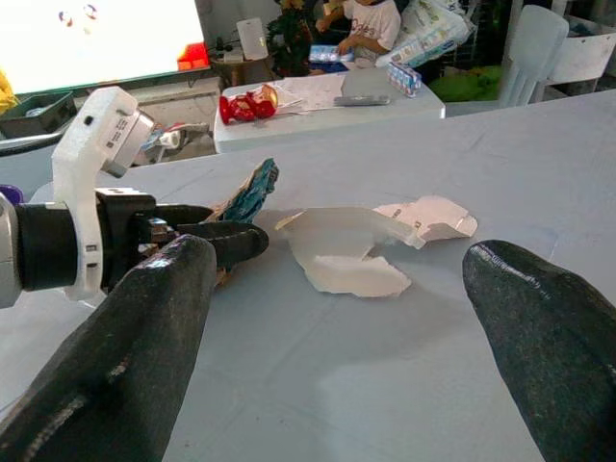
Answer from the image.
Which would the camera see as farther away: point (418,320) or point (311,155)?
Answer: Point (311,155).
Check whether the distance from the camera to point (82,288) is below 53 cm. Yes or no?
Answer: Yes.
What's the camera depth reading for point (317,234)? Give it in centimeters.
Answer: 30.3 cm.
